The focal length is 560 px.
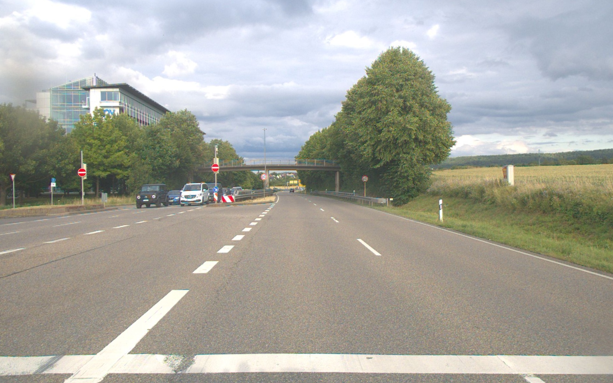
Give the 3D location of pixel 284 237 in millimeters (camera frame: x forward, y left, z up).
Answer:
(17031, 668, -1325)

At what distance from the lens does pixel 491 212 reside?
28.6 m

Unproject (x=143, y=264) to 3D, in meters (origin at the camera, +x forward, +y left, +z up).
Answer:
(10.94, 3.21, -1.37)

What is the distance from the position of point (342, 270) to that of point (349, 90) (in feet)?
152

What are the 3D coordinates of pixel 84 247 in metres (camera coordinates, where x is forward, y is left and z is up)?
(14.26, 5.71, -1.36)

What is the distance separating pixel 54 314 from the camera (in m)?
6.70

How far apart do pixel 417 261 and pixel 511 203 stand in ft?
55.1

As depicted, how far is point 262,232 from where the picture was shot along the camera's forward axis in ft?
60.5

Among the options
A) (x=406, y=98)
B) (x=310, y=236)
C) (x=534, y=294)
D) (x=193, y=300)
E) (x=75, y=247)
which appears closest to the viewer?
(x=193, y=300)

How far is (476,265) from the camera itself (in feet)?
36.5

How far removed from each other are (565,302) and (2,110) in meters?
73.4

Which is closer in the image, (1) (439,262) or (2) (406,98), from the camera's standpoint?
(1) (439,262)

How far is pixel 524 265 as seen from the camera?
11.2m

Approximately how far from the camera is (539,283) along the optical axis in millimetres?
9034

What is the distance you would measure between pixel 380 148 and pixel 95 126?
1843 inches

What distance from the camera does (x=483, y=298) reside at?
7.79 m

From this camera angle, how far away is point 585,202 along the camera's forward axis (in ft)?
66.2

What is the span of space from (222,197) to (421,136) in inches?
680

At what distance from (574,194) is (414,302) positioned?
16673 mm

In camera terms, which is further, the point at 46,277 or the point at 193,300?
the point at 46,277

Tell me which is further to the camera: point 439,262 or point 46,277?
point 439,262

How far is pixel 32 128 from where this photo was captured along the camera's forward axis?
192 feet

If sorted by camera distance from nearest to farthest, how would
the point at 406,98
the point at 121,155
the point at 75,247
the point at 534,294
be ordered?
the point at 534,294, the point at 75,247, the point at 406,98, the point at 121,155
